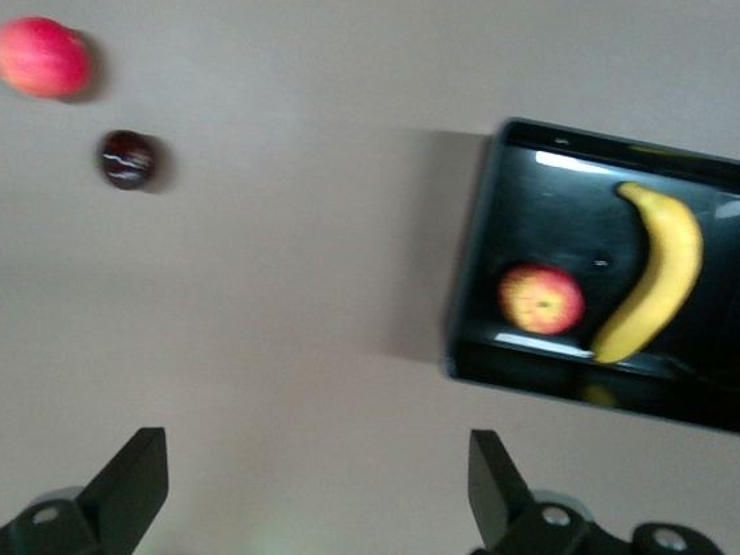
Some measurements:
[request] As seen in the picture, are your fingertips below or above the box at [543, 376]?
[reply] Below.
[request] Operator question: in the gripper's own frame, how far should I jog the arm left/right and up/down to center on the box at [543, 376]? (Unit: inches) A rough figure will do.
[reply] 8 inches right / 3 inches down.
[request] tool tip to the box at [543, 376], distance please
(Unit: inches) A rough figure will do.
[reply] Approximately 16 inches.
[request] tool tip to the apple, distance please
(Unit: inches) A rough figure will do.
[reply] Approximately 15 inches.
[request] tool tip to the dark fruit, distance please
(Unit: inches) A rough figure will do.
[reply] Approximately 17 inches.
